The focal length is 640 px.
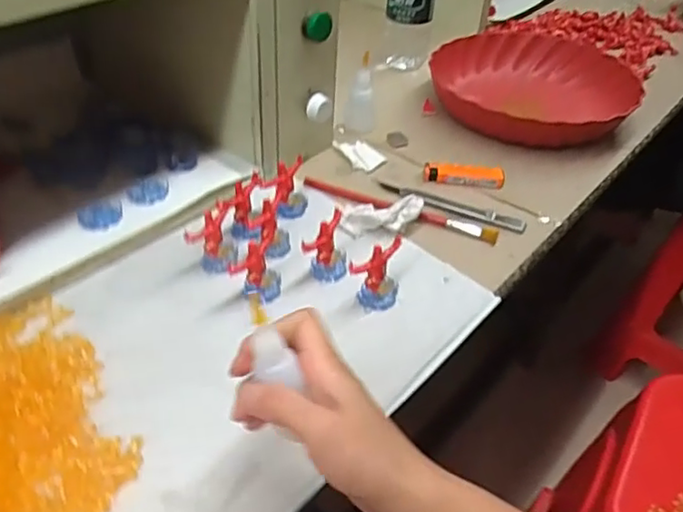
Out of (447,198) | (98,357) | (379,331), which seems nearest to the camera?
(98,357)

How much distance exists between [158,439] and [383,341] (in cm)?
18.1

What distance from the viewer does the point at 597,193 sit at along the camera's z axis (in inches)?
26.47

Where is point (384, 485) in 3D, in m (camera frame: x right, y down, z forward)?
(0.021, 0.111, 0.309)

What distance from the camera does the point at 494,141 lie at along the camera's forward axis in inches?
28.86

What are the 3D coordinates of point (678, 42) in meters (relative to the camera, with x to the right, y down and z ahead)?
(0.507, -0.322, 0.970)

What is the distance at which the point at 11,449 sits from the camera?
384 mm

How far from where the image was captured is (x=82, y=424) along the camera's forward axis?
406 mm

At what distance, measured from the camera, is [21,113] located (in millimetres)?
706

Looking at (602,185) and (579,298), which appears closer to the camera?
(602,185)

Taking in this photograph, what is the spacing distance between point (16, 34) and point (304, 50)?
33.4 cm

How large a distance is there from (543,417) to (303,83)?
3.142ft

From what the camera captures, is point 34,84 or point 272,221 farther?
point 34,84

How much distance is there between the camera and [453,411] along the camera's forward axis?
1.247 m

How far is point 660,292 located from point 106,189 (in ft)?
3.605

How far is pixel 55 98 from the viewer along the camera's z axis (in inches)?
28.64

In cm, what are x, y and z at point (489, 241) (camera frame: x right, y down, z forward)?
(13.7, -1.3, 58.9)

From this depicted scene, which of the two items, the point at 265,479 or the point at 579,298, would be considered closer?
the point at 265,479

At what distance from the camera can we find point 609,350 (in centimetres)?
136.0

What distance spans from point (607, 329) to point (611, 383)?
14.2 cm

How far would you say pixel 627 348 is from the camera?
1.344 meters

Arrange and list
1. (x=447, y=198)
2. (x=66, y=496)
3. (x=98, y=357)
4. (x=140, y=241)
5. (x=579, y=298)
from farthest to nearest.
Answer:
1. (x=579, y=298)
2. (x=447, y=198)
3. (x=140, y=241)
4. (x=98, y=357)
5. (x=66, y=496)

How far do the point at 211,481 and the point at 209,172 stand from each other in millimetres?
318
